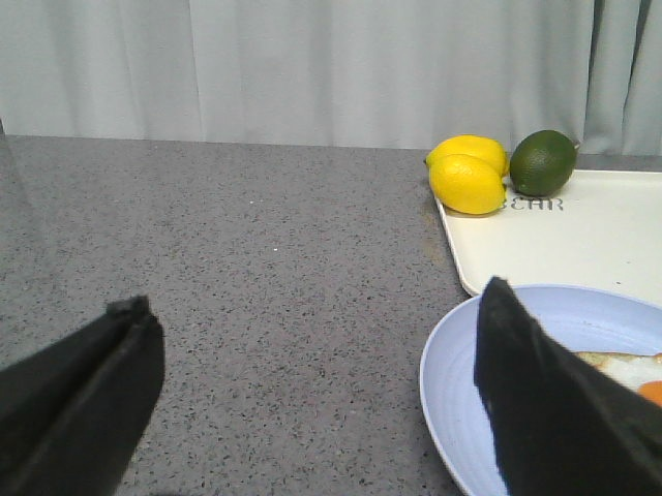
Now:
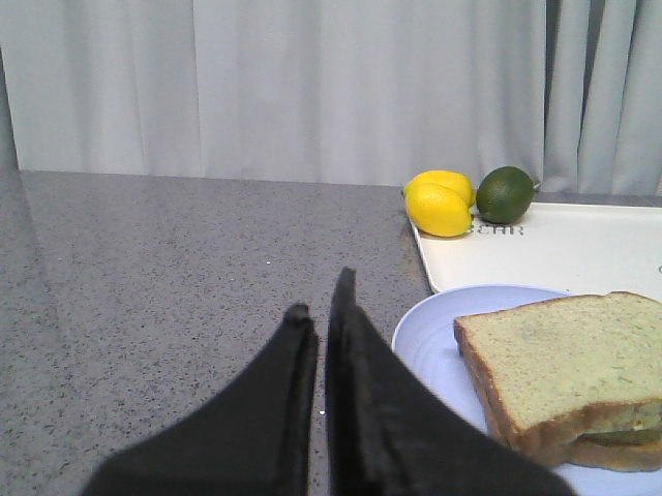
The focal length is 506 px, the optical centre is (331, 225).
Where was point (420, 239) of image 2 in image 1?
[446, 218]
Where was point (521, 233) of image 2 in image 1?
[561, 207]
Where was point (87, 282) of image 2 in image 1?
[72, 277]
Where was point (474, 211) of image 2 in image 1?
[506, 180]
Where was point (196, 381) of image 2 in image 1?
[191, 410]
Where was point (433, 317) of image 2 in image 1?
[466, 327]
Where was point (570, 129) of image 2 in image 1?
[618, 83]
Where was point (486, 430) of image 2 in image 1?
hidden
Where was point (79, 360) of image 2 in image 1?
hidden
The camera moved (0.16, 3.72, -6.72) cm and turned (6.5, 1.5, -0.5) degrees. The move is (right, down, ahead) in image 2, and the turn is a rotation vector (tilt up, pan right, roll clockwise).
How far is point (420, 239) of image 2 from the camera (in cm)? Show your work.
Same point in image 1: (446, 218)
Lens distortion: small
Corrected for the turn = (446, 218) rotated by (-6.5, -1.5, 0.5) degrees = (432, 276)
Shift in y = 276 - 239 = 37 px
Pixels from centre = 276 - 225 = 51 px
Depth = (focal length · move down - pixels from centre · move ahead) / shift = (506 · 3.72 - 51 · (-6.72)) / 37 = (1882.32 - (-342.72)) / 37 = 2225.04 / 37 = 60.1 cm
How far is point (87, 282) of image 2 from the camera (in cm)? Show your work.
Same point in image 1: (72, 277)
Lens distortion: small
Corrected for the turn = (72, 277) rotated by (-6.5, -1.5, 0.5) degrees = (49, 335)
Shift in y = 335 - 282 = 53 px
Pixels from centre = 335 - 225 = 110 px
Depth = (focal length · move down - pixels from centre · move ahead) / shift = (506 · 3.72 - 110 · (-6.72)) / 53 = (1882.32 - (-739.2)) / 53 = 2621.52 / 53 = 49.5 cm
